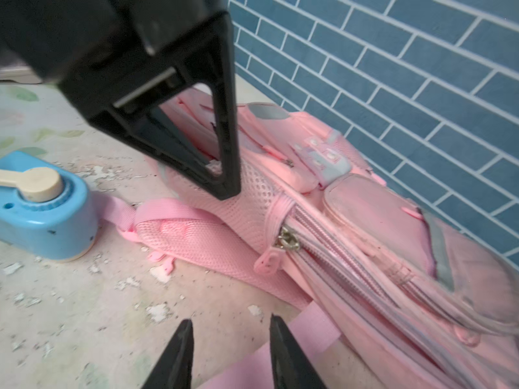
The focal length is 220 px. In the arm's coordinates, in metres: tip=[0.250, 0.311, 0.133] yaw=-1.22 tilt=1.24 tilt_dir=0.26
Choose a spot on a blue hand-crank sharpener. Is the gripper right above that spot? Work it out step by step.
Blue hand-crank sharpener: pixel (23, 205)
Spot straight below the gripper: (190, 375)
Error right in the image ≈ -0.144 m
Error up in the image ≈ 0.086 m
Image right, in the arm's axes = (cos(yaw), sin(yaw)) = (cos(-1.22), sin(-1.22)) = (0.344, -0.939)
Image up, in the arm's axes = (-sin(yaw), cos(yaw)) = (0.939, 0.344)
Move = error right × image right + error up × image up = -0.144 × (0.344, -0.939) + 0.086 × (0.939, 0.344) = (0.031, 0.165) m
New position = tip + move = (0.250, 0.311) + (0.031, 0.165) = (0.281, 0.476) m
Distance to move = √(0.031² + 0.165²) = 0.168 m
Lined up (within 0.02 m)? 0.168 ≥ 0.02, so no
